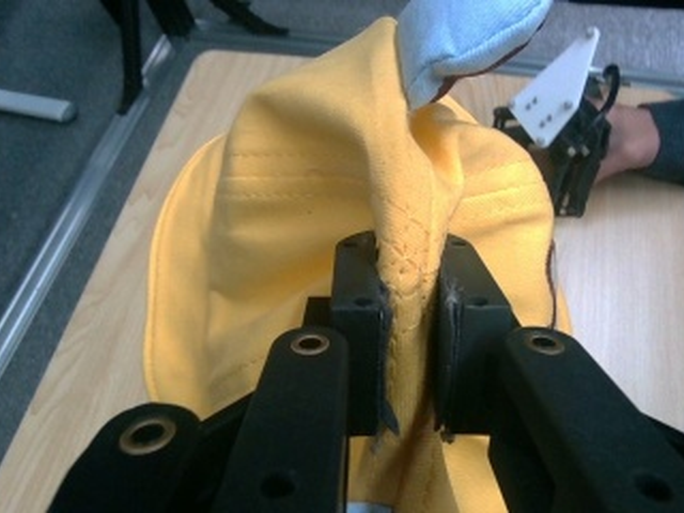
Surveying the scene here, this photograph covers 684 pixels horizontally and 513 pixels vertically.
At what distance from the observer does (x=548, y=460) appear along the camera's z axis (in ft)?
0.182

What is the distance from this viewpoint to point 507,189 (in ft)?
0.439

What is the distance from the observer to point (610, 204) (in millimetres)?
470

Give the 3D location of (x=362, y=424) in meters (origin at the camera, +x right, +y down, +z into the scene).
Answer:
(0.004, 0.030, 0.083)

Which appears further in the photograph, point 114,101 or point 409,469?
point 114,101

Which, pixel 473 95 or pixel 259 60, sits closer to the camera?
pixel 473 95

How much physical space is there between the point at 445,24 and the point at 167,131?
1.830 ft

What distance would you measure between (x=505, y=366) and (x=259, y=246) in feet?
0.307

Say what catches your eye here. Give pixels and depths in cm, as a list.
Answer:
- blue ear [460, 37]: 8.8 cm

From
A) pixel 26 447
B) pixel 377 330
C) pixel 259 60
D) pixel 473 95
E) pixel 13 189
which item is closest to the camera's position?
pixel 377 330

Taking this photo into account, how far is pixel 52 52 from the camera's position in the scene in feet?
5.341

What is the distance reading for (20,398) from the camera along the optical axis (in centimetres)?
112.0

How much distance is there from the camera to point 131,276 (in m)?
0.501

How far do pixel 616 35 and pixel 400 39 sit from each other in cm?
159.9

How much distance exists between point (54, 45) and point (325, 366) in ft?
6.591

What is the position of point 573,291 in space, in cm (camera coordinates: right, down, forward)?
(22.2, 3.4, 43.6)

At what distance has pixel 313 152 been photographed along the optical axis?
12.6cm

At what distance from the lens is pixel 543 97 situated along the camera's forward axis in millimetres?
376
